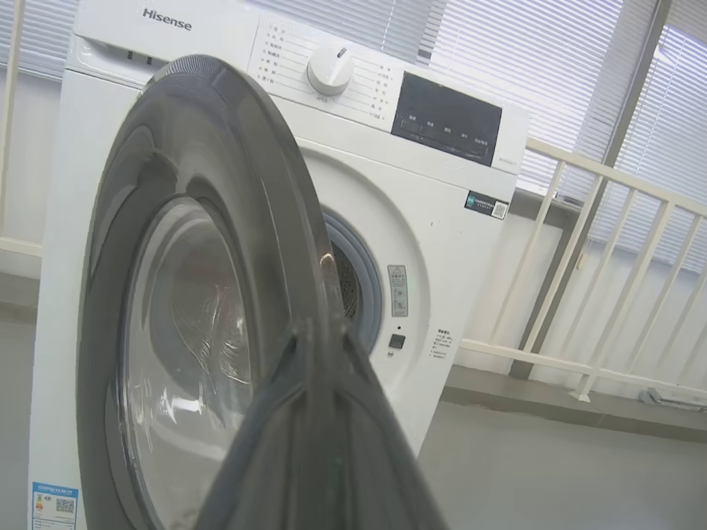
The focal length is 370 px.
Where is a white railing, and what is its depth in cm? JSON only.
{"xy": [595, 368], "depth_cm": 174.9}
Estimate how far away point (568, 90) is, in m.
1.521
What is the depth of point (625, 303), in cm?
169.4
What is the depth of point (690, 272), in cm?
171.3
